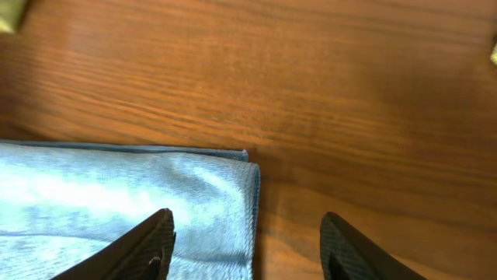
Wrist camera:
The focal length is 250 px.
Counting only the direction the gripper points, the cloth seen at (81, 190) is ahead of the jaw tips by 0.071m.
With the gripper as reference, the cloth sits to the left.
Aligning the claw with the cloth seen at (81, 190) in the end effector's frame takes 0.115m left and 0.033m down.
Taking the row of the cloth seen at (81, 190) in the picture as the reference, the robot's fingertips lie below it.
